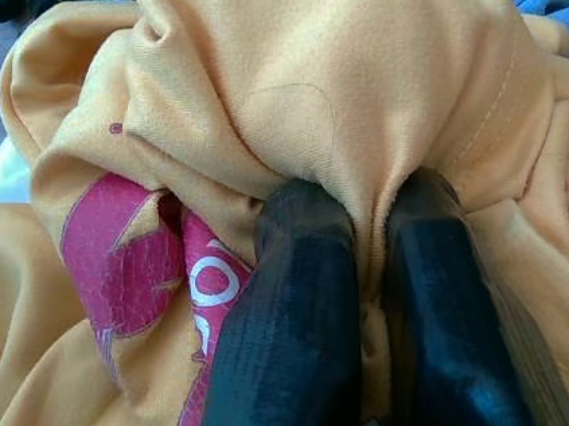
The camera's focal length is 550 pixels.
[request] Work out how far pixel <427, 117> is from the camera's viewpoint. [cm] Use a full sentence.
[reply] The z-distance from the camera to pixel <427, 117> is 8.5 cm.
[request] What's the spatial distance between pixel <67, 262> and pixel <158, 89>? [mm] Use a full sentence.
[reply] Between pixel <67, 262> and pixel <158, 89>, the distance is 38 mm.
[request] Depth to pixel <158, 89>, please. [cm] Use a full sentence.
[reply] The estimated depth of pixel <158, 89> from the camera is 9.4 cm.
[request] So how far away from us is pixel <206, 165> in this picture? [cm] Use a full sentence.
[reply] Pixel <206, 165> is at a depth of 9.2 cm.
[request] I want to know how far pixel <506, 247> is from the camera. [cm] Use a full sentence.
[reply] The estimated depth of pixel <506, 247> from the camera is 9.5 cm.
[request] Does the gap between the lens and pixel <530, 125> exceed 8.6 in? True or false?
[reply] false
